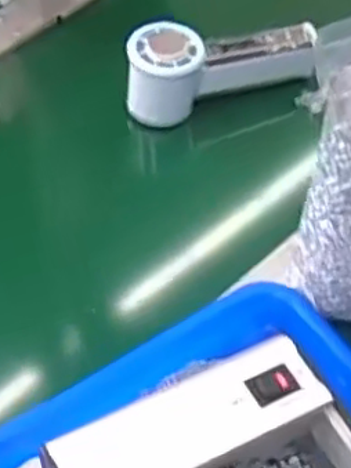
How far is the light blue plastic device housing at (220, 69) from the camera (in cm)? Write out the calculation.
Edges: (127, 74), (313, 74)
Physical size ~ 14.7 cm
Size in the image = 313 - 127 = 186 px
Focal length ~ 810 px
Depth = focal length * physical size / size in the image = 810 * 14.7 / 186 = 64.0 cm
